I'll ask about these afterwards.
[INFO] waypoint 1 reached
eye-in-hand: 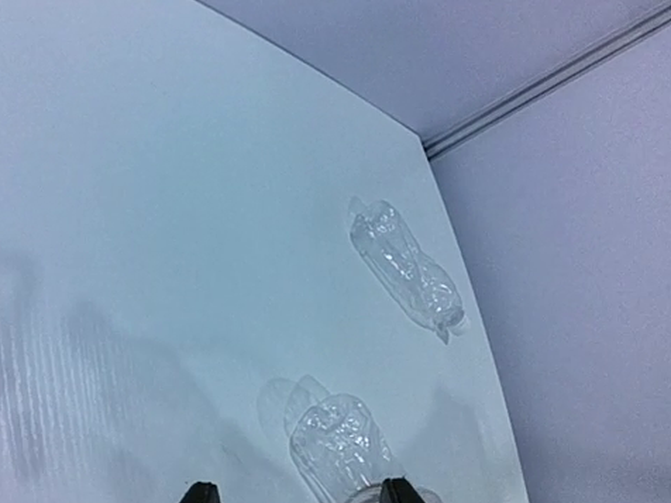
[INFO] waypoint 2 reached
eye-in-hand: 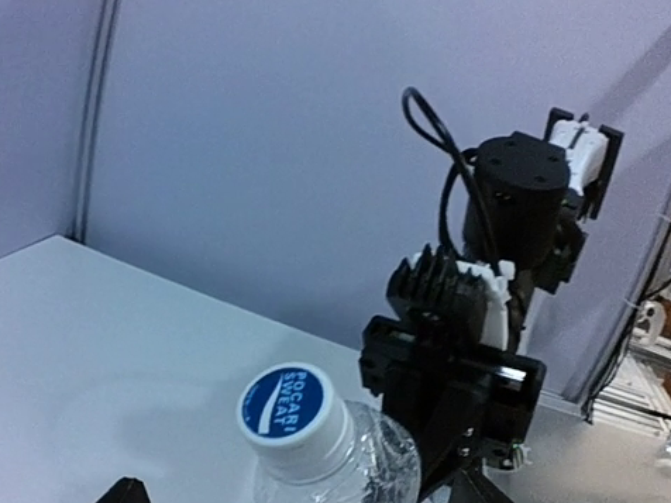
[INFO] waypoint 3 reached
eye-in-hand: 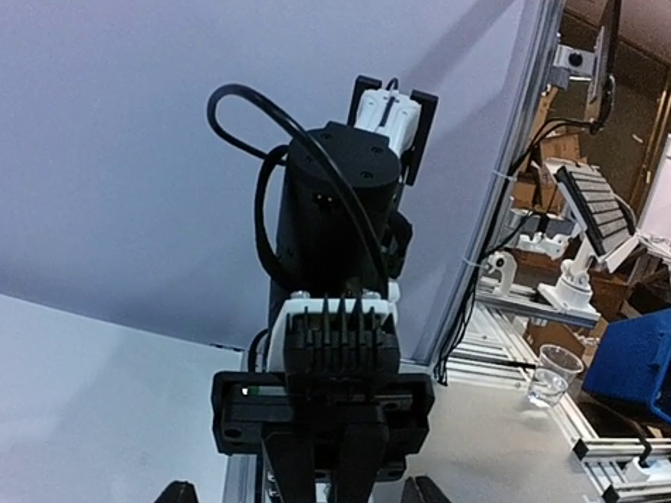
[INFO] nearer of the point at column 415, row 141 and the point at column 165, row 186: the point at column 415, row 141
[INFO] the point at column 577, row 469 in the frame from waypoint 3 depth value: 64cm
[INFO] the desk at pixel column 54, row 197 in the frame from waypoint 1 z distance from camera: 29cm
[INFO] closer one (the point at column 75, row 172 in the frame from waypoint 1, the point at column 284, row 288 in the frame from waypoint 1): the point at column 75, row 172 in the frame from waypoint 1
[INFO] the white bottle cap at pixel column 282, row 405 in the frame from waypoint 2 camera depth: 13cm
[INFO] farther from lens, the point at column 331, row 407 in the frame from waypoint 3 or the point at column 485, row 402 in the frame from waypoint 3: the point at column 485, row 402 in the frame from waypoint 3
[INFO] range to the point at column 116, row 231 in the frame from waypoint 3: 68cm
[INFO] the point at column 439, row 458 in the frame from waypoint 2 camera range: 21cm
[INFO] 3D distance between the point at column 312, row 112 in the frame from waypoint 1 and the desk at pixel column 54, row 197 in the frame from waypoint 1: 41cm
